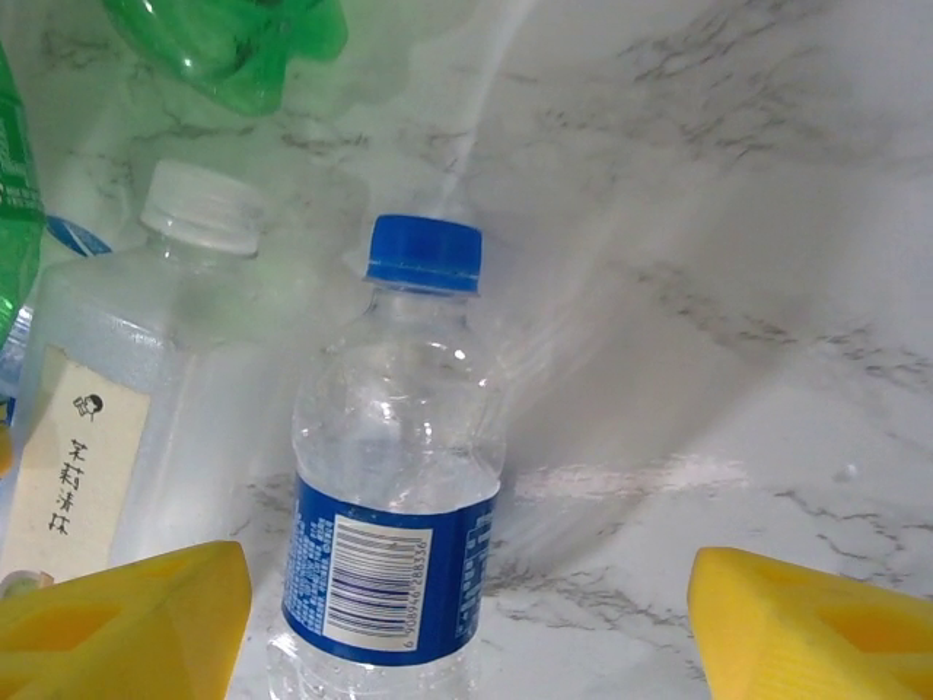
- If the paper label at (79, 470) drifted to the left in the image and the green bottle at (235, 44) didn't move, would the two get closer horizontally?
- No
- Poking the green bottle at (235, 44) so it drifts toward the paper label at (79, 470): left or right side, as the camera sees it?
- Right
